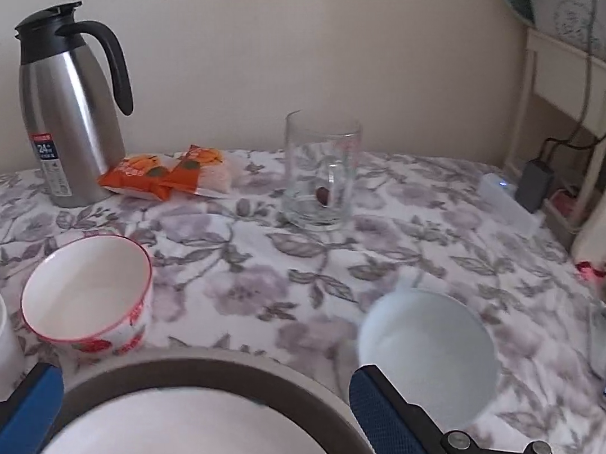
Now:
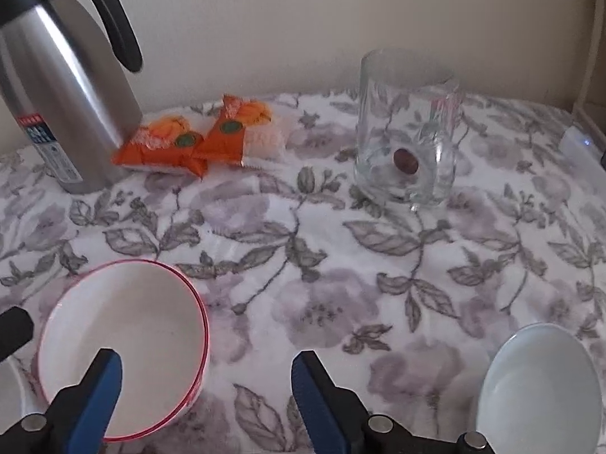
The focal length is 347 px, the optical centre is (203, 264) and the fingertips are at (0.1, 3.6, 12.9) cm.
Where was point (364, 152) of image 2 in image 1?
[291, 189]
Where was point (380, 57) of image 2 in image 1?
[303, 114]
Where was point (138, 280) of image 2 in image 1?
[106, 252]
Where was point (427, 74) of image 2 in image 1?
[341, 127]
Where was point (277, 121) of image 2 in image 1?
[226, 164]
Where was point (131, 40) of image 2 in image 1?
[127, 89]
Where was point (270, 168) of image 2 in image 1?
[217, 197]
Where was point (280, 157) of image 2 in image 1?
[225, 190]
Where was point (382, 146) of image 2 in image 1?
[308, 188]
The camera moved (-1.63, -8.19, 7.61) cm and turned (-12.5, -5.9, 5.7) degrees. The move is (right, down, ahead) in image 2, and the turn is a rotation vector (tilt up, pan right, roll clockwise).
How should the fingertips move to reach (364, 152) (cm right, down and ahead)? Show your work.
Same point in image 1: (291, 189)
Lens distortion: too large to triangulate
Depth ≈ 25.0 cm
Right of the camera ≈ 13.2 cm
Down from the camera ≈ -9.1 cm
Offset = (right, down, depth) - fingertips = (13.2, -9.1, 25.0) - (0.1, 3.6, 12.9) = (13.1, -12.7, 12.1) cm
Between the fingers? no
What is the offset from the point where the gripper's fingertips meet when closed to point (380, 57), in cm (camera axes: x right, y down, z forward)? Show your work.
Same point in image 1: (303, 114)
Lens distortion: too large to triangulate
Depth ≈ 20.4 cm
Right of the camera ≈ 13.5 cm
Down from the camera ≈ -15.8 cm
Offset = (right, down, depth) - fingertips = (13.5, -15.8, 20.4) - (0.1, 3.6, 12.9) = (13.4, -19.4, 7.5) cm
Between the fingers? no
